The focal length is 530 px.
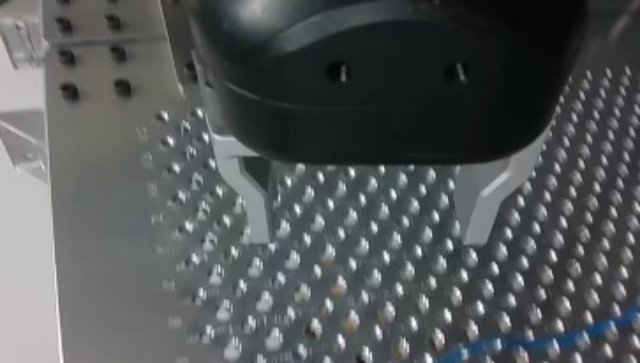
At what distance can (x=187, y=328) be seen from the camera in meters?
0.252

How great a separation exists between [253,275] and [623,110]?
30.8 centimetres

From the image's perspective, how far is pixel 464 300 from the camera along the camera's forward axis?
0.285 metres

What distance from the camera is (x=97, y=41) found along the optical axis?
35.2cm

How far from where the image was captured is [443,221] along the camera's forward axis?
313 mm

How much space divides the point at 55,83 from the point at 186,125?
0.265ft

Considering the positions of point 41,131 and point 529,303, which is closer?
point 529,303

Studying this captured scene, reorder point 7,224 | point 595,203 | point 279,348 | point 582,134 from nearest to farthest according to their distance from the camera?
point 279,348, point 7,224, point 595,203, point 582,134

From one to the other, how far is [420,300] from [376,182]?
0.252 ft

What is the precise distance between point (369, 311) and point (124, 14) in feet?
0.847

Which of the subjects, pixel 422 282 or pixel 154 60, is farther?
pixel 154 60

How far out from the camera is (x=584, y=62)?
1.405 feet

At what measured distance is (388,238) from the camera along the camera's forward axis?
0.300 m

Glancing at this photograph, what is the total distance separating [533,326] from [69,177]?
260 mm

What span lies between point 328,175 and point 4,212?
17.7cm

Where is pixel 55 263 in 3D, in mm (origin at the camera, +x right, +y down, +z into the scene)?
(-128, 40, 261)

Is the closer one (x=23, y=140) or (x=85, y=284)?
(x=85, y=284)

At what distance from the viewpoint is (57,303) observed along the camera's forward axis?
251mm

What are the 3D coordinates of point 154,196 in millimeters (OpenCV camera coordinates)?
(-90, 8, 291)

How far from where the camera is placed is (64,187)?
28.5cm

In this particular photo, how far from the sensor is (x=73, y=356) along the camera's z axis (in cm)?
23.7

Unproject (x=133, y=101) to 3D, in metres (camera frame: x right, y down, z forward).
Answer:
(-0.112, -0.048, 0.328)

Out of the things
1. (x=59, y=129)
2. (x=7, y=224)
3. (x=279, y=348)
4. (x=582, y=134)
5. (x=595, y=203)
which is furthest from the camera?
(x=582, y=134)
